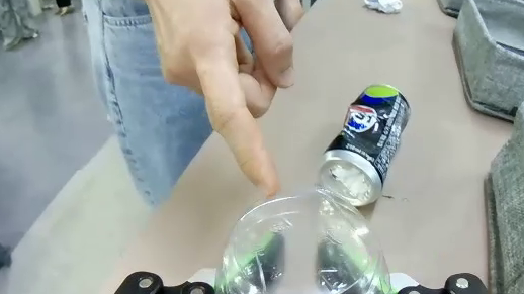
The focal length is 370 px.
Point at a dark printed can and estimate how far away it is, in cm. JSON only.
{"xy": [356, 161], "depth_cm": 27.6}
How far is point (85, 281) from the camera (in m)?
1.179
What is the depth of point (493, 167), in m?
0.297
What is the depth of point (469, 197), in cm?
30.3
